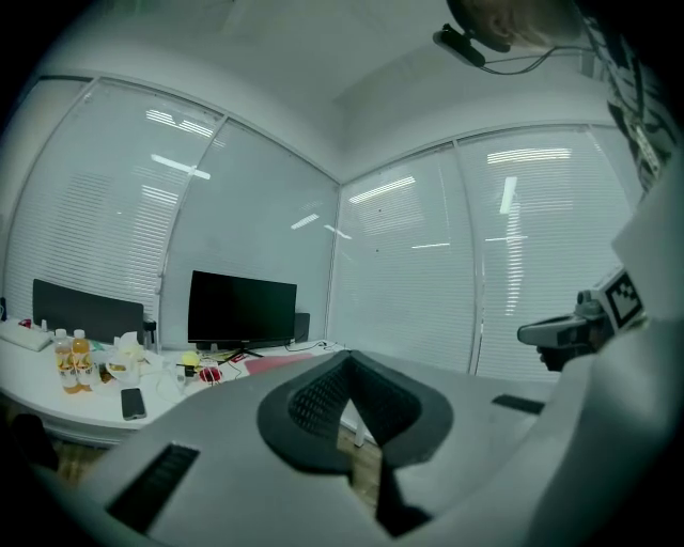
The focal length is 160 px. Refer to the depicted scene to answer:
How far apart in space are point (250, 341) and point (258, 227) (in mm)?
761

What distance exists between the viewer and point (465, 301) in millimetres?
783

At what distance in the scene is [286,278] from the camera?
1.206 meters

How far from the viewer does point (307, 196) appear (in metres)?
1.354

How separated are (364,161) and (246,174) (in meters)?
1.166

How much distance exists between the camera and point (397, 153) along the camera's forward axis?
49.07 inches

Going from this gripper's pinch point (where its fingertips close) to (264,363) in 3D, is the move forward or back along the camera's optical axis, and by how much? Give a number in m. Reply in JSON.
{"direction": "forward", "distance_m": 0.660}

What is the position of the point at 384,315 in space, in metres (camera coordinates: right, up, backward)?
(0.288, -0.308, -1.111)

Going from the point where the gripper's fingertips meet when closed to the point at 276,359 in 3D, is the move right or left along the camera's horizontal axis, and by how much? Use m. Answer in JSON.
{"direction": "left", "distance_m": 0.409}

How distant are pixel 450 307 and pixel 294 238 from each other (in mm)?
1208

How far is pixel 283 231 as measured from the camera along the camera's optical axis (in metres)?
1.190

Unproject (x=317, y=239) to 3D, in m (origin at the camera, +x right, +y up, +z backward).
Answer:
(-0.235, 0.299, -1.437)

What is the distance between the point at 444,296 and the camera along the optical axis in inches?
34.28

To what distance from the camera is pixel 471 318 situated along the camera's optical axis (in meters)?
0.743

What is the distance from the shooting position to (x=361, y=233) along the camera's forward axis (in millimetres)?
1372

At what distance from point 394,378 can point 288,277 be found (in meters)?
1.233

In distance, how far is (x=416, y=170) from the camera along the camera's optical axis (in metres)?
1.103

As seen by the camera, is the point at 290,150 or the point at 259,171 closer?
the point at 259,171

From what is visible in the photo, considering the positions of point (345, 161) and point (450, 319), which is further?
point (345, 161)

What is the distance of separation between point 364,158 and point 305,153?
626 mm

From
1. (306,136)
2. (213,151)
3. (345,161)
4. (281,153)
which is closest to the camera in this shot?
(213,151)

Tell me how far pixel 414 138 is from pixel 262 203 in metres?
1.427

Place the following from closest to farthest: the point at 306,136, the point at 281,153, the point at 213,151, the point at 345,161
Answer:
the point at 213,151, the point at 281,153, the point at 306,136, the point at 345,161

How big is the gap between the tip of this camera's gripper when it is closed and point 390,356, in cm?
109.5

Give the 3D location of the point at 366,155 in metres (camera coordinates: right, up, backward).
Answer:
(0.238, 1.258, -1.497)

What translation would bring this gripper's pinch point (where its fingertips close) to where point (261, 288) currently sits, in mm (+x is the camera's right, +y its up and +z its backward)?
(-496, -44, -782)

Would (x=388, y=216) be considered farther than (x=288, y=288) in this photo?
Yes
